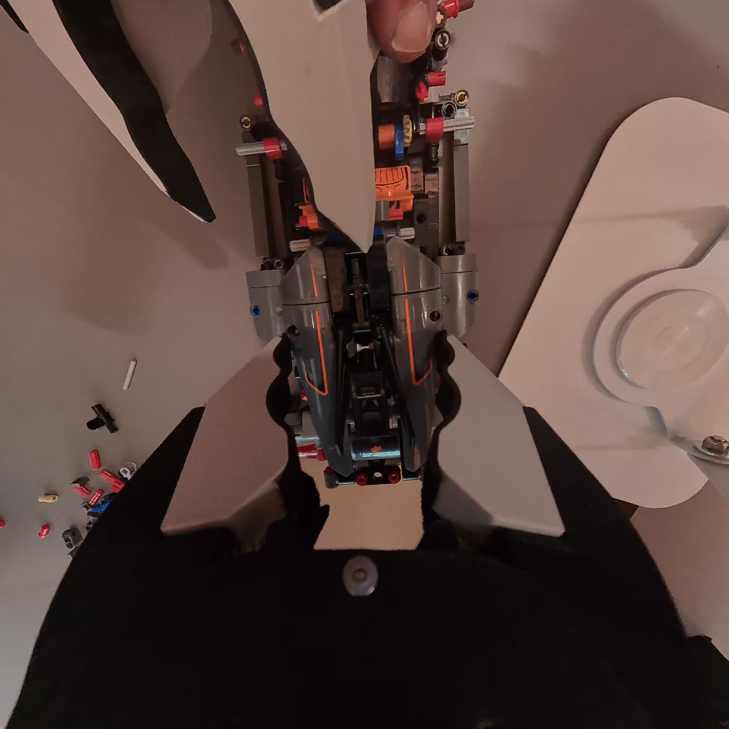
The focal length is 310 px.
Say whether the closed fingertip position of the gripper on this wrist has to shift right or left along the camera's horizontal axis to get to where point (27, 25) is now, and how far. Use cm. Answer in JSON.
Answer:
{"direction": "left", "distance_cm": 9.3}

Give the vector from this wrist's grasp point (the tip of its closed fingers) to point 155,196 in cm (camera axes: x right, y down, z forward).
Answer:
(-12.7, -8.7, 3.3)

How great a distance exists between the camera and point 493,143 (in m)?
0.170

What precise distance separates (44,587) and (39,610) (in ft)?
0.108

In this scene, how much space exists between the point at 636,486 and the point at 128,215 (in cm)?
38.9

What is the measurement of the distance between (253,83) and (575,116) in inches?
6.91

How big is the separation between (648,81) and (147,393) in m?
0.355

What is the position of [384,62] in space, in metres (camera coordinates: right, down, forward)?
(0.009, -0.126, 0.128)

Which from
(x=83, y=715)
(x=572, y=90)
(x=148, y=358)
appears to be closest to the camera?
(x=83, y=715)

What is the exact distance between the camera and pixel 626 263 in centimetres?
18.0

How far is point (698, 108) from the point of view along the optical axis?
15.7cm

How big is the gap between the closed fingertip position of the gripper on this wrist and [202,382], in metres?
0.137

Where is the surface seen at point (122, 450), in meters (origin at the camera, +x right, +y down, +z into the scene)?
(-0.189, 0.067, 0.239)

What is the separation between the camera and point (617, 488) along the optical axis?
22.2cm

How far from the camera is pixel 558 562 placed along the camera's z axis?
0.055m

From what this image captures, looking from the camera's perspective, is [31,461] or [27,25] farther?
[31,461]

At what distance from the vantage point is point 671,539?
0.237 m

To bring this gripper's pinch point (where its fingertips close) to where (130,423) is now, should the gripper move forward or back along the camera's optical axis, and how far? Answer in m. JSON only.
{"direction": "forward", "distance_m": 0.079}

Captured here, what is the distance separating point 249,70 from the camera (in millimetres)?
166

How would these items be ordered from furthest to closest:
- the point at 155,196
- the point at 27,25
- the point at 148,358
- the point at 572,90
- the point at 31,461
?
1. the point at 31,461
2. the point at 148,358
3. the point at 155,196
4. the point at 572,90
5. the point at 27,25

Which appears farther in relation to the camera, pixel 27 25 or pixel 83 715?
pixel 27 25

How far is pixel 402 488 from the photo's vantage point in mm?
237

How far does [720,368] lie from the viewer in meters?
0.192

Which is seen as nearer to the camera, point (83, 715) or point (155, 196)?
point (83, 715)

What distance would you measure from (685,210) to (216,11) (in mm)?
274

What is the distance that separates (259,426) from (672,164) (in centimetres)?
24.5

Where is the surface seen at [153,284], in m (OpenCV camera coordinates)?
(-0.138, -0.053, 0.201)
